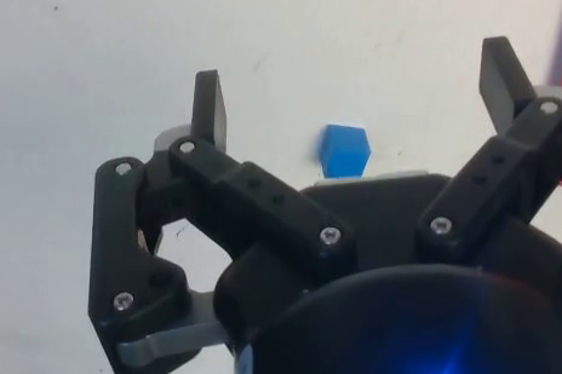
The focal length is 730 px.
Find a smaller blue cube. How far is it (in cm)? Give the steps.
Position in the image: (345, 150)
Endpoints: (320, 151), (370, 151)
Span in pixels = 370 - 320 = 50 px
Real span ~ 3.9 cm
Distance = focal length * real span / span in pixels = 730 * 3.9 / 50 = 56.9 cm
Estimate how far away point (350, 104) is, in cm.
54.3
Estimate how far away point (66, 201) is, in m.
0.59
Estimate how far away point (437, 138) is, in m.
0.57
